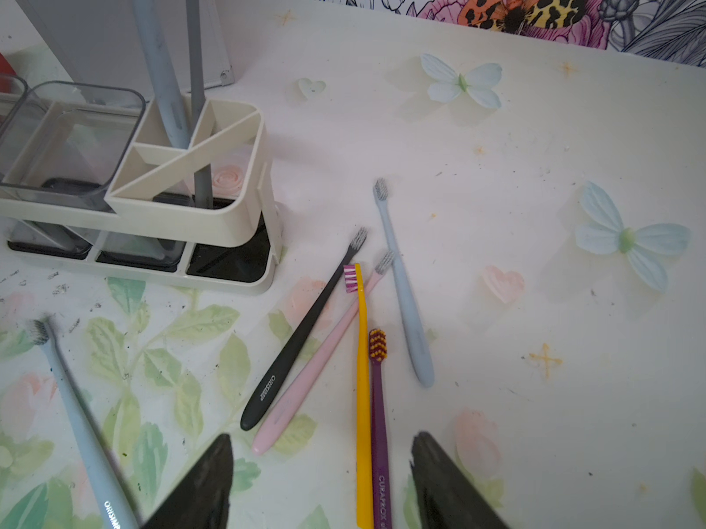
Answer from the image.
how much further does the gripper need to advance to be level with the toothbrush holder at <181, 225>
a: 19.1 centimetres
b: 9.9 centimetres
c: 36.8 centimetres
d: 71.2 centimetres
b: 9.9 centimetres
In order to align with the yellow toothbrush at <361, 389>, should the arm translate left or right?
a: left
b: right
b: right
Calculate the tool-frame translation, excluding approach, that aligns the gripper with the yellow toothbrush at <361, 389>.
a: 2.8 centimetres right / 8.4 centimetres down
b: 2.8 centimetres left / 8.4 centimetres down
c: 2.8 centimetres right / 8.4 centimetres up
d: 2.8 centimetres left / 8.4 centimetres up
a: 2.8 centimetres right / 8.4 centimetres down
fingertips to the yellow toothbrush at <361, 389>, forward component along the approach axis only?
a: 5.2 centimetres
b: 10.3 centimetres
b: 10.3 centimetres
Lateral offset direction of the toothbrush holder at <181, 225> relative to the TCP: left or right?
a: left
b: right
a: left
